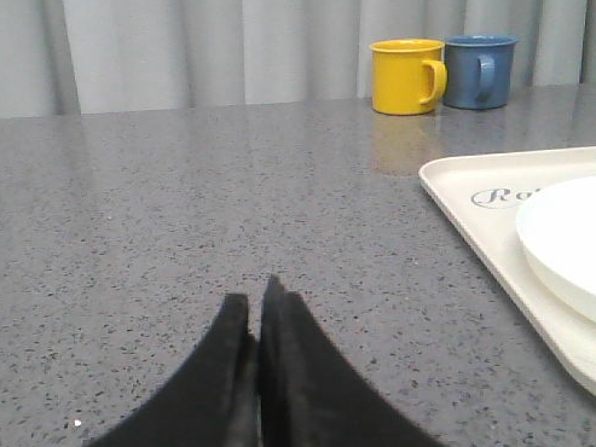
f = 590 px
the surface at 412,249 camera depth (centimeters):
34.5
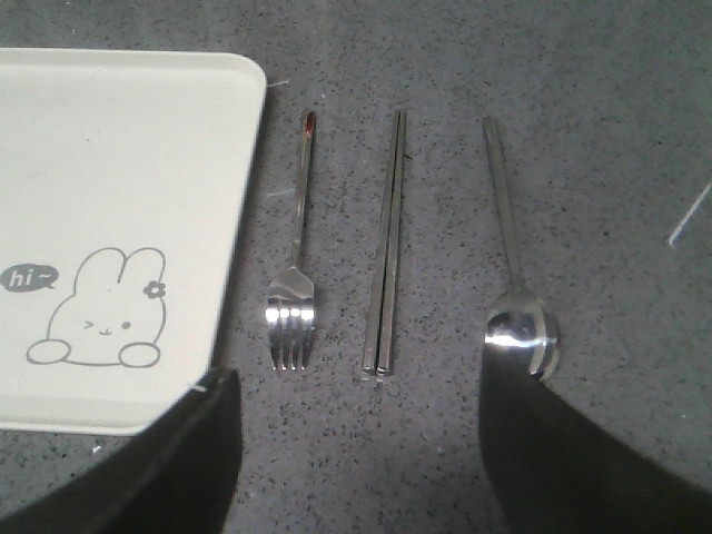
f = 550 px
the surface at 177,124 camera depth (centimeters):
36.6
